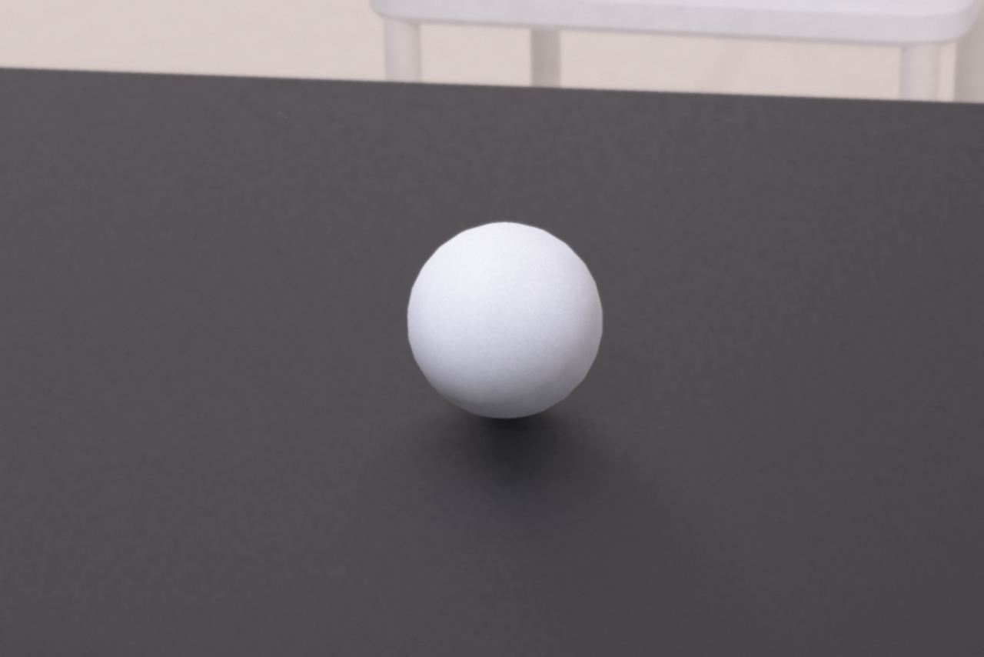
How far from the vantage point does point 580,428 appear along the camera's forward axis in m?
0.486

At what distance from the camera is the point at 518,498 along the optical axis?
0.454 m

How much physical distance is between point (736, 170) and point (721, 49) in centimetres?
267.1

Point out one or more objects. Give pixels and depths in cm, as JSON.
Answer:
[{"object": "ball", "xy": [504, 320], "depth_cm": 46.7}]

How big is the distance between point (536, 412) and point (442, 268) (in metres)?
0.038

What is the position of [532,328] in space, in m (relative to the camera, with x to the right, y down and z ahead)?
(0.008, 0.000, 0.468)

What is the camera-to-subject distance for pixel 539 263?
0.472 metres

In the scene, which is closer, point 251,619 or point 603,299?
point 251,619

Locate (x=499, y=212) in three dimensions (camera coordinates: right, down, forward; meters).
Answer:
(0.002, -0.033, 0.629)

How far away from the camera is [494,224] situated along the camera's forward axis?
48.5 centimetres

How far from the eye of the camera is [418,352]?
481mm

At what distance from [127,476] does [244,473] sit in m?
0.025

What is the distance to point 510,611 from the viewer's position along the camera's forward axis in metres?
0.409

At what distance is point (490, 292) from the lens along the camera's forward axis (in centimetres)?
46.8

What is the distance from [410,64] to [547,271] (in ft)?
3.897

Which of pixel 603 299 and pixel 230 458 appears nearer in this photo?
pixel 230 458

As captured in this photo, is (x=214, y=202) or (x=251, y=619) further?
(x=214, y=202)

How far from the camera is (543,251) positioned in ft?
1.559
